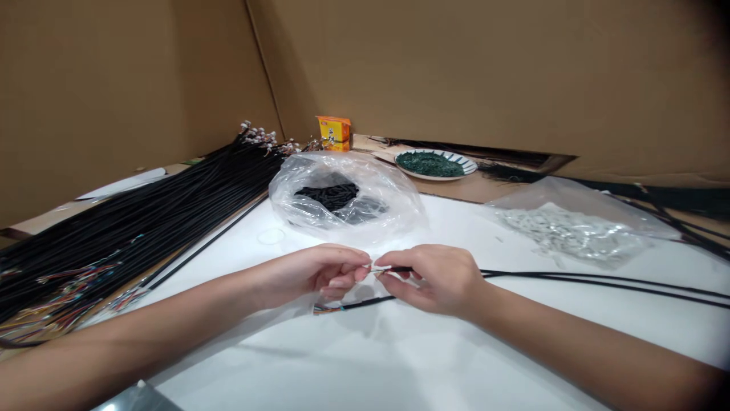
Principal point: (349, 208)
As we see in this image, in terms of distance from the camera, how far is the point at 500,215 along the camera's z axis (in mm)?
305

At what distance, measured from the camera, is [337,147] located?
1.597 feet

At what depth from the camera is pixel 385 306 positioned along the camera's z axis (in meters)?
0.191

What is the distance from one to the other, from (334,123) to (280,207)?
336mm

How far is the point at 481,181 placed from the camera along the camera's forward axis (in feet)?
1.292

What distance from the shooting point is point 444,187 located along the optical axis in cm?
37.5

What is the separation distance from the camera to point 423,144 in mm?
541

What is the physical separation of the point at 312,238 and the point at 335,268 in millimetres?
97

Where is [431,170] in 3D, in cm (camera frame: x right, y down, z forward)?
(18.7, -11.6, 40.8)

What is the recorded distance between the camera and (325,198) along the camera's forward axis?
0.328 meters

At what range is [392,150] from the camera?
0.518 meters

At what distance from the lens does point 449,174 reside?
0.396m

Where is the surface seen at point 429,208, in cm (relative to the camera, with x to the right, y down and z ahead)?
(14.5, -0.2, 32.5)

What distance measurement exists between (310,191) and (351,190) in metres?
0.079

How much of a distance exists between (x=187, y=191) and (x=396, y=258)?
14.24 inches

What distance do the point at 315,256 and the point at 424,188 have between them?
30.6cm

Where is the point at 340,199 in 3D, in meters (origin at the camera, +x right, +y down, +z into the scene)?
(-0.015, -0.024, 0.334)
